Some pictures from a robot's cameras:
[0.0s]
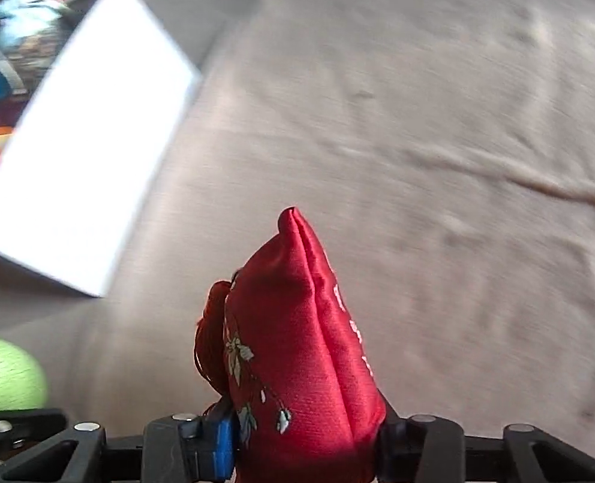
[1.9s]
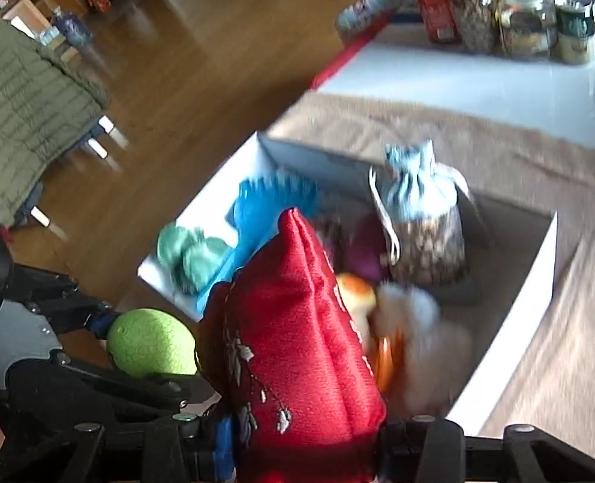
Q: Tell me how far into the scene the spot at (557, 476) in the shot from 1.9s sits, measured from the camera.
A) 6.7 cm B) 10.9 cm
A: A
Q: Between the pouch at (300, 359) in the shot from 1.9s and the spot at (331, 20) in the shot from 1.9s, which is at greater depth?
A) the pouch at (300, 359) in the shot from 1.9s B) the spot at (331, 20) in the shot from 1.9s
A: B
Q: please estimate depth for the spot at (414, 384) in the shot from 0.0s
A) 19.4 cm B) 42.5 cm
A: A
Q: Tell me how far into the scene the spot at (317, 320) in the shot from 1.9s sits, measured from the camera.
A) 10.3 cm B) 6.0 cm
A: A
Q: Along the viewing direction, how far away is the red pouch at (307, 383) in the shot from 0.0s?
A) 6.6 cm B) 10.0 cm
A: B
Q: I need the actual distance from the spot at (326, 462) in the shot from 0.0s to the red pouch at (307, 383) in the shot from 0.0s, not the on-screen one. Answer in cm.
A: 2.1 cm
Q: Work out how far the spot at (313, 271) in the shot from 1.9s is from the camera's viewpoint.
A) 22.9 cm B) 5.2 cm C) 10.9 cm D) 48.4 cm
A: C
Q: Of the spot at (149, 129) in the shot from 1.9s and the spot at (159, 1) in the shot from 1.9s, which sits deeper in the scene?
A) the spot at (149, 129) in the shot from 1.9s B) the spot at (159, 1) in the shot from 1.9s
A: B
